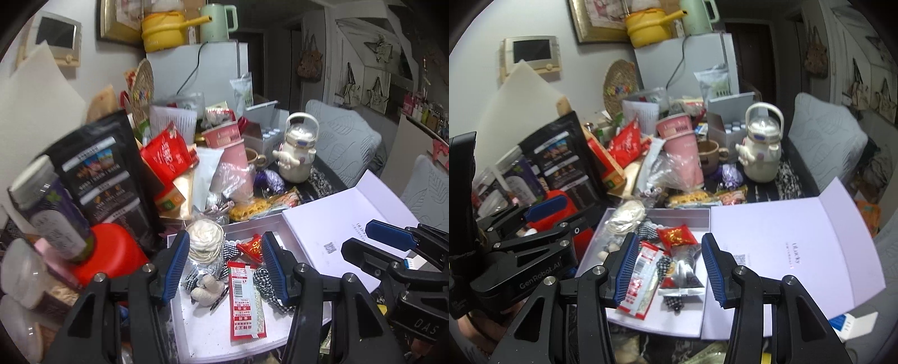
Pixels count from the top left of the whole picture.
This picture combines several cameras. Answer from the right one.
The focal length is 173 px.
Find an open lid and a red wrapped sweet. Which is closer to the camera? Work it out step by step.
Open lid: at (786, 246), depth ~ 20.3 cm
Red wrapped sweet: at (676, 237), depth ~ 30.2 cm
Comparison: 20.3 < 30.2
Answer: open lid
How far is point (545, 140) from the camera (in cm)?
27.2
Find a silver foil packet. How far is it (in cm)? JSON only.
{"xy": [685, 276], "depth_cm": 22.8}
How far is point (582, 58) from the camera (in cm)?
47.5
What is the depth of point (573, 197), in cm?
33.9
